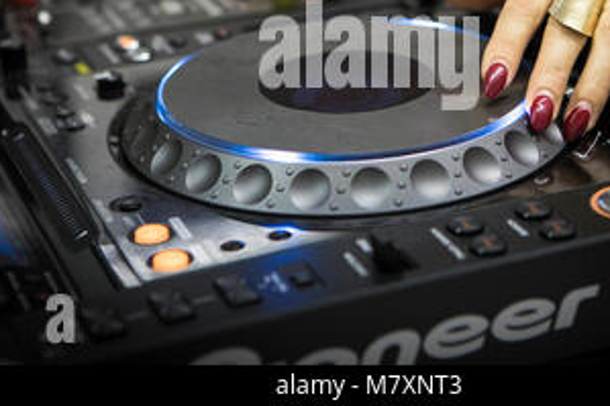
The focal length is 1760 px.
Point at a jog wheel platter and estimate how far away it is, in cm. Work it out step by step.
Pixel: (329, 131)
Opposite edges: (121, 131), (562, 139)
Size in the image = √((562 - 121)² + (139 - 131)²) = 441 px
Real size ≈ 19.6 cm
Depth = focal length × real size / size in the image = 1760 × 19.6 / 441 = 78.2 cm
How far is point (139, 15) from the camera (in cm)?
99.0
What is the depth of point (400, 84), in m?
0.82
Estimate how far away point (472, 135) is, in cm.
78.1
